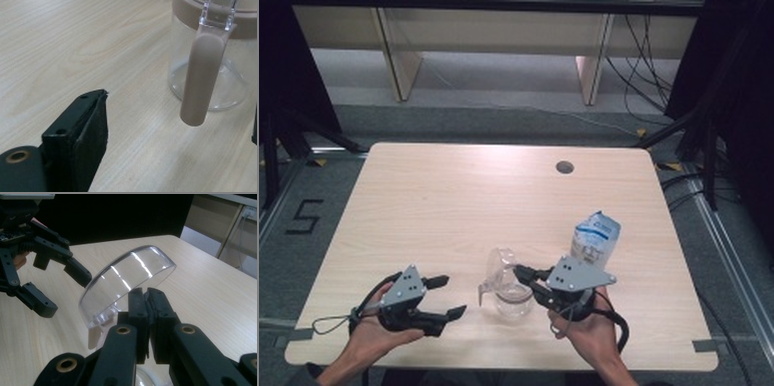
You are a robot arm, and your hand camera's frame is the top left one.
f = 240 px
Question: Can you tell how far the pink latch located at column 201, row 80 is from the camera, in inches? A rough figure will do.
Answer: It's 5 in away.

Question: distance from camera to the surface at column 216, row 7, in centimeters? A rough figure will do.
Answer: About 12 cm.

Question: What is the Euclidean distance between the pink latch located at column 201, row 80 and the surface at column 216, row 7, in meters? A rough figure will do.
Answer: Just about 0.04 m.

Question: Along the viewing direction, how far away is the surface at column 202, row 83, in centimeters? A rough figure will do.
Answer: Roughly 14 cm from the viewpoint.

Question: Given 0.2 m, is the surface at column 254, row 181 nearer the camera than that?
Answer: yes

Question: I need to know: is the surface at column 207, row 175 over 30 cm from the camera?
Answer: no

